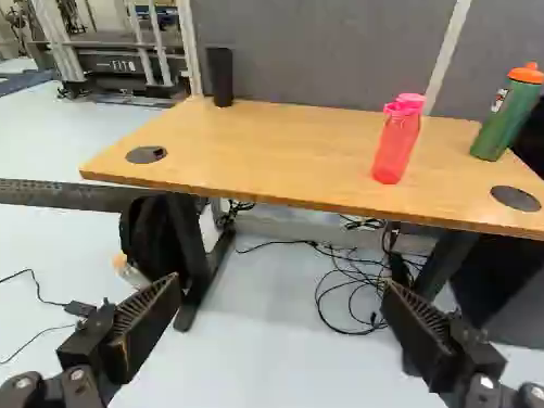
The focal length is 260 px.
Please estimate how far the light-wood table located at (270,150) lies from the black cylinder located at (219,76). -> about 372 millimetres
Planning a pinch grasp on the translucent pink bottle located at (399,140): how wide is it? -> about 66 millimetres
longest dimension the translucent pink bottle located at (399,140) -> about 171 millimetres
